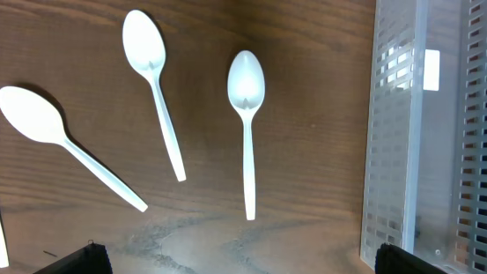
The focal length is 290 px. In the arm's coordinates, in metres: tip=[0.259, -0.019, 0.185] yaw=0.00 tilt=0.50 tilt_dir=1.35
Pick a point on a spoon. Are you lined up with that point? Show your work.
Spoon: pixel (32, 114)
Spot straight below the gripper: (215, 198)
Offset right in the image ≈ -0.175 m
Offset up in the image ≈ 0.080 m
Image right, in the arm's axes = (cos(yaw), sin(yaw)) = (cos(0.00), sin(0.00)) = (1.000, 0.000)
Image up, in the arm's axes = (-sin(yaw), cos(yaw)) = (0.000, 1.000)
Move = offset right * image right + offset up * image up = -0.175 * (1.000, 0.000) + 0.080 * (0.000, 1.000) = (-0.175, 0.080) m
New position = tip + move = (0.259, -0.019) + (-0.175, 0.080) = (0.084, 0.061) m
Distance to move = sqrt((-0.175)^2 + 0.080^2) = 0.192 m
Lined up (within 0.02 m)? 0.192 >= 0.02, so no
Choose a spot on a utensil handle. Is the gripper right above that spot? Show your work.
Utensil handle: pixel (110, 180)
Spot straight below the gripper: (215, 198)
Offset right in the image ≈ -0.103 m
Offset up in the image ≈ 0.019 m
Image right, in the arm's axes = (cos(yaw), sin(yaw)) = (cos(0.00), sin(0.00)) = (1.000, 0.000)
Image up, in the arm's axes = (-sin(yaw), cos(yaw)) = (0.000, 1.000)
Move = offset right * image right + offset up * image up = -0.103 * (1.000, 0.000) + 0.019 * (0.000, 1.000) = (-0.103, 0.019) m
New position = tip + move = (0.259, -0.019) + (-0.103, 0.019) = (0.156, 0.000) m
Distance to move = sqrt((-0.103)^2 + 0.019^2) = 0.105 m
Lined up (within 0.02 m)? 0.105 >= 0.02, so no
